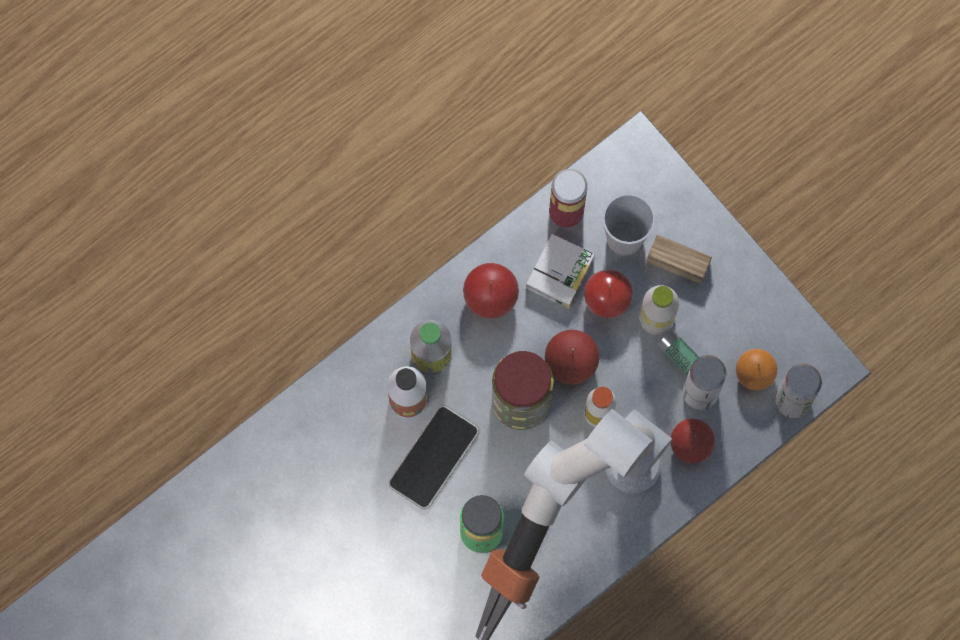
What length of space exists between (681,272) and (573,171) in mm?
235

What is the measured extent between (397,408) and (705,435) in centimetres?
45.3

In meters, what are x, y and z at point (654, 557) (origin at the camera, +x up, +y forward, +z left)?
(-0.402, 4.535, -0.296)

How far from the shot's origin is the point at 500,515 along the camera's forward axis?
12.461ft

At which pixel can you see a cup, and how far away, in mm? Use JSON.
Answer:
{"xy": [628, 223], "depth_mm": 4053}

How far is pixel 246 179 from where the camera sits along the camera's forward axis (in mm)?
4701

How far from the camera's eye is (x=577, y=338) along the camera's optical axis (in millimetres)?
3939

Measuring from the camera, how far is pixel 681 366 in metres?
3.977

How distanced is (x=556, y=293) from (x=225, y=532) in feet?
1.988

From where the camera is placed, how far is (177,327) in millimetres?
4633

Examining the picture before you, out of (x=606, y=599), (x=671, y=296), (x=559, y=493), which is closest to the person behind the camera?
(x=559, y=493)

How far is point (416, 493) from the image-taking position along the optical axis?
394.3 centimetres

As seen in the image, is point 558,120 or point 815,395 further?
point 558,120

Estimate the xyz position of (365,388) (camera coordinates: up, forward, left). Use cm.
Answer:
(-10.2, 399.1, 17.1)

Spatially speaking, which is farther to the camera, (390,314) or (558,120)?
(558,120)

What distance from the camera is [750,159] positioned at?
471.4 cm

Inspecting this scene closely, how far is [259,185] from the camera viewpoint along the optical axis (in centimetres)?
469.9

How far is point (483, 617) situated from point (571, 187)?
651 mm
